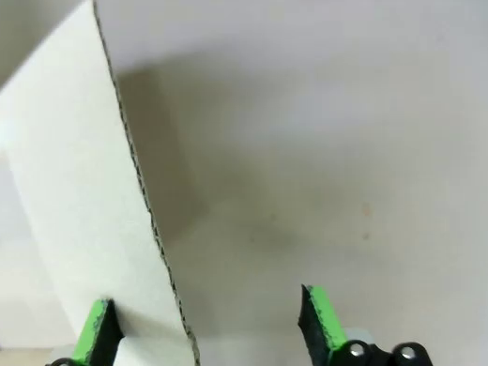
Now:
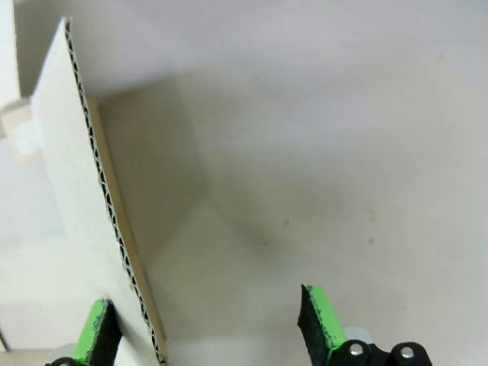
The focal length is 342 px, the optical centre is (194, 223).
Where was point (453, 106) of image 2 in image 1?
[458, 92]
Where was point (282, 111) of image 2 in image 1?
[271, 98]
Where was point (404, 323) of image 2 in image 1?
[404, 323]
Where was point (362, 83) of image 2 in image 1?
[358, 67]
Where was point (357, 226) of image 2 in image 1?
[353, 222]
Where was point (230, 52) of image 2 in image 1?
[212, 36]
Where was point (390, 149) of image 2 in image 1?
[389, 139]
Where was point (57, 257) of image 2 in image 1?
[40, 256]
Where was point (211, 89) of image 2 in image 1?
[193, 76]
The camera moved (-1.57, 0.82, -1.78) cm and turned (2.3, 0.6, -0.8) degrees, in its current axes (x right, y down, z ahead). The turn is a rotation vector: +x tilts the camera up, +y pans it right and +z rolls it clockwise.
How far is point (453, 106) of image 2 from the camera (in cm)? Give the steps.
Same point in image 1: (458, 92)
Lens distortion: too large to triangulate
Depth: about 22.9 cm
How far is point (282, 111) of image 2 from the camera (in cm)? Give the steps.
Same point in image 1: (271, 98)
Lens distortion: too large to triangulate
Depth: about 25.9 cm
